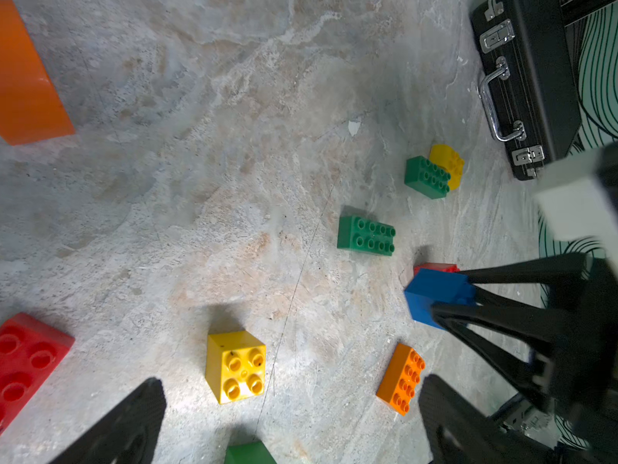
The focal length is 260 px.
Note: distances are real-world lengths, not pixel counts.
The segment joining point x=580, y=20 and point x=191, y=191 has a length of 0.884 metres.
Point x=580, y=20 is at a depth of 0.611 metres.
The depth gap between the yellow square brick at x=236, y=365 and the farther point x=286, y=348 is 0.069 metres.
